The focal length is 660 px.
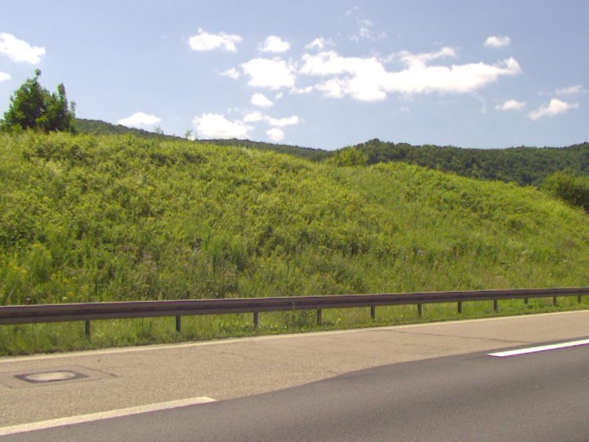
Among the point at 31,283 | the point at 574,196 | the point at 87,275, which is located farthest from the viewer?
the point at 574,196

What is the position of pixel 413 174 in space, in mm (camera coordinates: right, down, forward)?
(6685, -2492, 37874)

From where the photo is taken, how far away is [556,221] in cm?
4290

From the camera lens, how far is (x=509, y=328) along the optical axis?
1562cm

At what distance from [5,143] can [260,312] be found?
10263 millimetres

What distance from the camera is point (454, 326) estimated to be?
16.0 meters

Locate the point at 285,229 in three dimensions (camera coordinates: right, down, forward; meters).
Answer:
(-0.29, 0.26, 21.64)

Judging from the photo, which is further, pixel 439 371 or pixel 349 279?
pixel 349 279

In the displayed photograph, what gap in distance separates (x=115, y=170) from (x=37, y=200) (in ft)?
12.4

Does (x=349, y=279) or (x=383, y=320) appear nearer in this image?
(x=383, y=320)

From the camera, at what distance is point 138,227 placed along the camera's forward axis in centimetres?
1800

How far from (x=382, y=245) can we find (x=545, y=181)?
3372 centimetres

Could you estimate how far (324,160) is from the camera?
36.3m

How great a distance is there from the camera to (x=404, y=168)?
39.1 metres

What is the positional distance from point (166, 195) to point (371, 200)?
12144 millimetres

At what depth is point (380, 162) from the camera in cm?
3844

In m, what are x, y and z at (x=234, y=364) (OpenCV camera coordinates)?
(-0.90, 2.06, 9.78)

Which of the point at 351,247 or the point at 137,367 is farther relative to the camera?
the point at 351,247

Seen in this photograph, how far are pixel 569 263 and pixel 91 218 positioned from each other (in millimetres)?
25390

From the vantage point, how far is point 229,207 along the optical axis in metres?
21.9

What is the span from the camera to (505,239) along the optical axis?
31.6m

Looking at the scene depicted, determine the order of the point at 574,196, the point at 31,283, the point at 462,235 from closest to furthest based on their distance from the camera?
the point at 31,283 < the point at 462,235 < the point at 574,196

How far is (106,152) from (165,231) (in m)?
4.92
